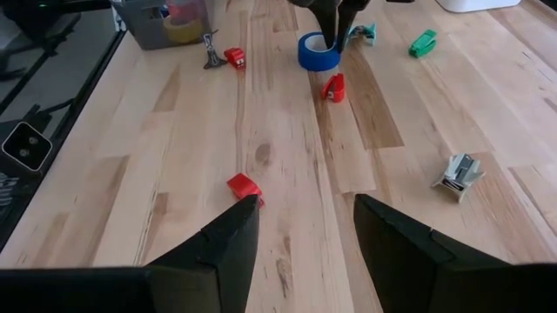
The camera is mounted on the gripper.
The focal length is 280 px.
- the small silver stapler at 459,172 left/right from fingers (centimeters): 14.8 to the right
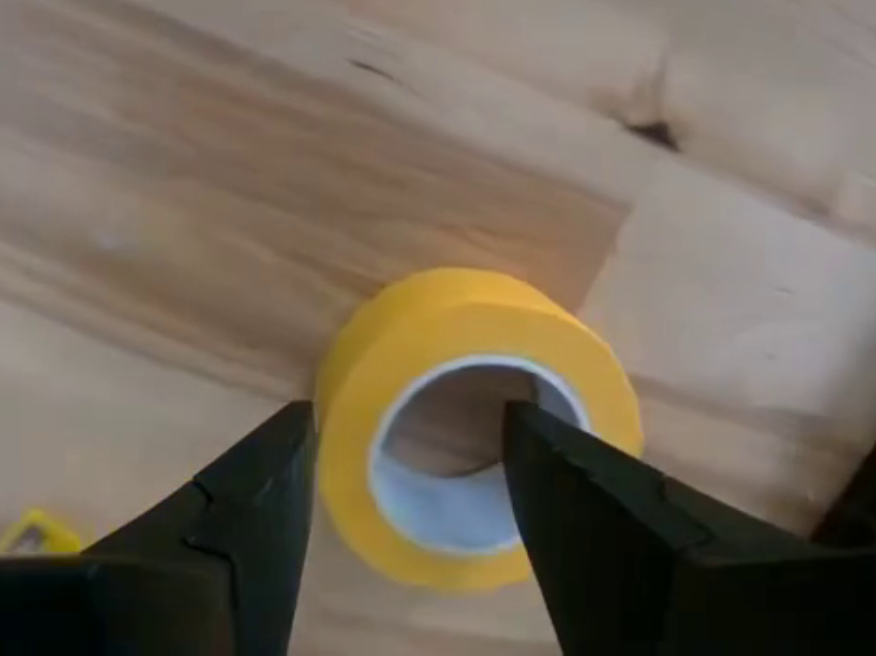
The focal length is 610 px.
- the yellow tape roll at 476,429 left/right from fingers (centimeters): 1.5 to the right
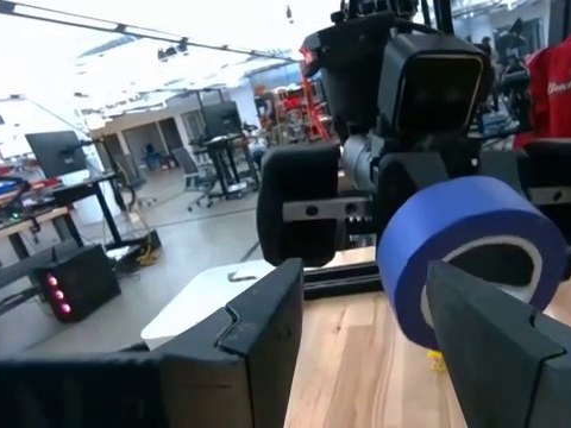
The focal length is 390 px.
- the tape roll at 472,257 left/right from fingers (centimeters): 3.5 to the right
